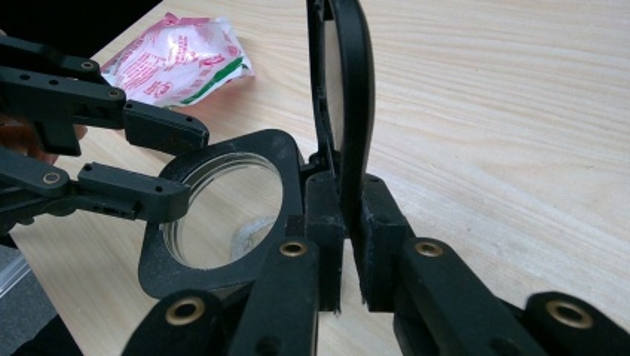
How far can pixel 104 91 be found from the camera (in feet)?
0.501

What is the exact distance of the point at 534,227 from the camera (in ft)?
0.589

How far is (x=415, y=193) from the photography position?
0.684 ft

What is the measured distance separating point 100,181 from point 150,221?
2.6 cm

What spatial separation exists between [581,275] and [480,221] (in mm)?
52

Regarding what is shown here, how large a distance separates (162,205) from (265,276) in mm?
87

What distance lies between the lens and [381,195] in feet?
0.290

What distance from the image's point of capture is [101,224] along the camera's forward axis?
265mm

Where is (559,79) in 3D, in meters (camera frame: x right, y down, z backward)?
(0.174, -0.070, -0.228)

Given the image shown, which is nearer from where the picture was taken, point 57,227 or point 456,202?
point 456,202

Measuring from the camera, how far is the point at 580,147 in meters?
0.197

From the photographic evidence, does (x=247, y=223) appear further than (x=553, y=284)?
Yes

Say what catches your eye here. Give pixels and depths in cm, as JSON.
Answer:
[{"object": "container", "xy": [225, 215], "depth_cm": 23.8}]

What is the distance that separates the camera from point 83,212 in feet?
0.914

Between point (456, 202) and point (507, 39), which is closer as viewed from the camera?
point (456, 202)

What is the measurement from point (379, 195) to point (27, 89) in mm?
159

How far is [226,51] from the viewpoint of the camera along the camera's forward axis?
0.298m

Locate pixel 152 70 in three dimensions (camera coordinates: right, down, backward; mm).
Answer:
(-162, -107, -321)
